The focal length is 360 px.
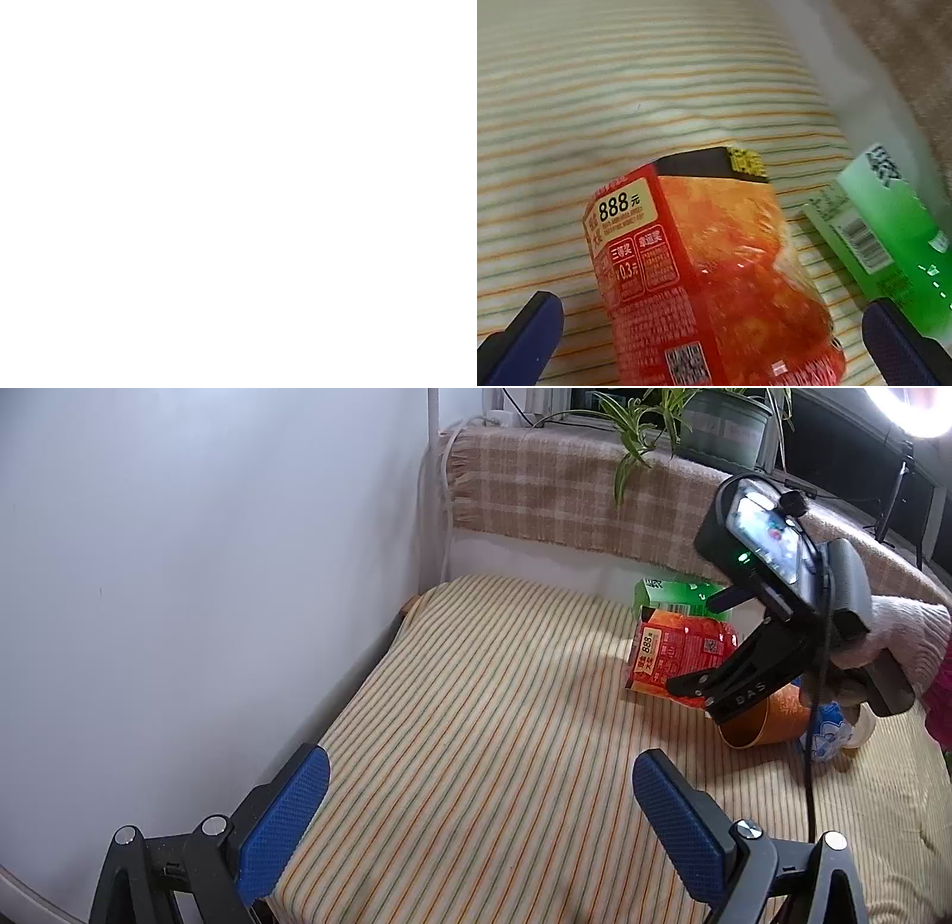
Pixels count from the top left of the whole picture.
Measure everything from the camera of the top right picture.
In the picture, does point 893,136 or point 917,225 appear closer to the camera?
point 917,225

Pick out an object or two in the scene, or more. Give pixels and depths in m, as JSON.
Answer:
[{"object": "red noodle cup", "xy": [713, 305], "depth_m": 0.099}]

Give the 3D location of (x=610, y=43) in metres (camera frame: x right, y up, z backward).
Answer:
(-0.066, 0.095, -0.209)

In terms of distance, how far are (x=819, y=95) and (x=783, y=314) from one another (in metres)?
0.185

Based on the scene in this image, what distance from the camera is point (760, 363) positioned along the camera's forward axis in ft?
0.311

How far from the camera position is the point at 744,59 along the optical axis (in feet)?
0.771

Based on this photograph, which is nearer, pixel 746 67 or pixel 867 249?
pixel 867 249

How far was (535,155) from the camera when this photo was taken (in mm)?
169

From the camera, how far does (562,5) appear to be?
8.36 inches

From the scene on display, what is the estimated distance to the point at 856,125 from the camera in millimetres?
243

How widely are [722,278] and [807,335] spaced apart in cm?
3.2

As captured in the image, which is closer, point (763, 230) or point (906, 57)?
point (763, 230)

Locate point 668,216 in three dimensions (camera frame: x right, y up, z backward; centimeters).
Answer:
(-1.4, -0.7, -10.7)

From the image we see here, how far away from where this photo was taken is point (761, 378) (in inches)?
3.67

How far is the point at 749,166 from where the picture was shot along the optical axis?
0.404ft

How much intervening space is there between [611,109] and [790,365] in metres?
0.157

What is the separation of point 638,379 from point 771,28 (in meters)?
0.256

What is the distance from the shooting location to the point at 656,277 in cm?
10.4
